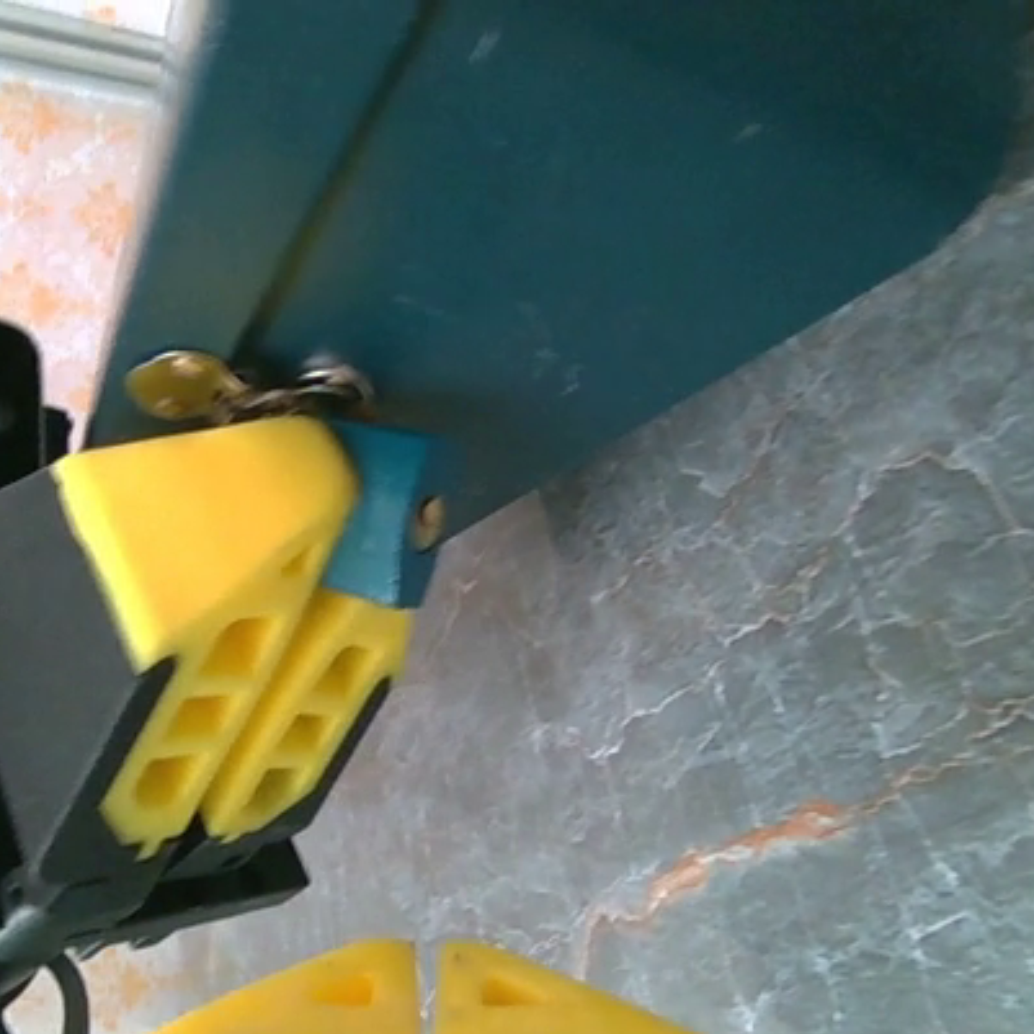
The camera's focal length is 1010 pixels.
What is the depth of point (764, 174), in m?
0.112
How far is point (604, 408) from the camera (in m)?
0.163
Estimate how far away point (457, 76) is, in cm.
9.9
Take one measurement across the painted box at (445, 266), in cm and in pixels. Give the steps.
True size ≈ 10.0 cm
Edge pixels: (135, 266), (903, 266)
Size in pixels = 903 - 135 = 768 px
